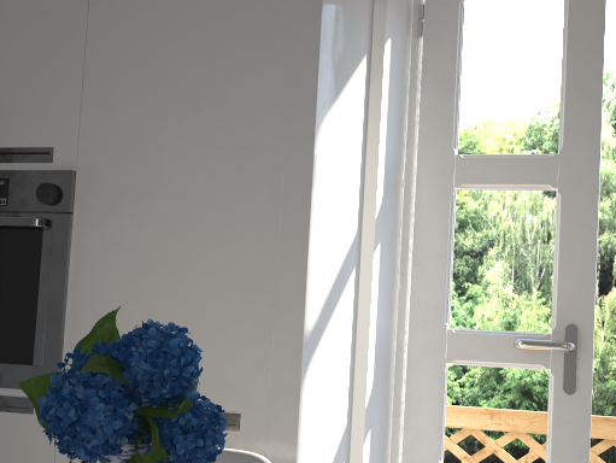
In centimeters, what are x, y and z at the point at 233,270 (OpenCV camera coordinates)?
(-19, 10, 278)

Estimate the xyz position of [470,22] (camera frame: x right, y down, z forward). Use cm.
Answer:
(188, -241, 1246)

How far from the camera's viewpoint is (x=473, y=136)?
12.3 m

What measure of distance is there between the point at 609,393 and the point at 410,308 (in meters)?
8.91

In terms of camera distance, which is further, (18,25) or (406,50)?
(406,50)

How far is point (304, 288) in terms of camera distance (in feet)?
8.91

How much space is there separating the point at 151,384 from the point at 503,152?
11.3m

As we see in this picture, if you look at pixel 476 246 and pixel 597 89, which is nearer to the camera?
pixel 597 89

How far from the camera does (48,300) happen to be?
2.92 meters

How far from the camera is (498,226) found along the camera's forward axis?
478 inches

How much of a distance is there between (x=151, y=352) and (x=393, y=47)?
2.26m

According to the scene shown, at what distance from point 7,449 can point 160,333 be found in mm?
1812

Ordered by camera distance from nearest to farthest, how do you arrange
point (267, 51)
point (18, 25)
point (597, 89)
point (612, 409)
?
point (267, 51)
point (18, 25)
point (597, 89)
point (612, 409)

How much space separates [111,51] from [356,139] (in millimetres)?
740

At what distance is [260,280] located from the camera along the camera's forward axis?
2756 mm

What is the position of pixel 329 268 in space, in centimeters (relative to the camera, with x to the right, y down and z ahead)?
(6, 10, 291)

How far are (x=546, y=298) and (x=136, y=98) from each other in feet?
31.6

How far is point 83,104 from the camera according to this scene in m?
2.98

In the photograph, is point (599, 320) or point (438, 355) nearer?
point (438, 355)

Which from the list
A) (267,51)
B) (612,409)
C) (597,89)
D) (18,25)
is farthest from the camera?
(612,409)

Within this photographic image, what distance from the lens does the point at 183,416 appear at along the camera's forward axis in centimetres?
130

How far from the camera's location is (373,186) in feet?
10.6

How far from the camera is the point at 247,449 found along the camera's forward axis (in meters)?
2.71
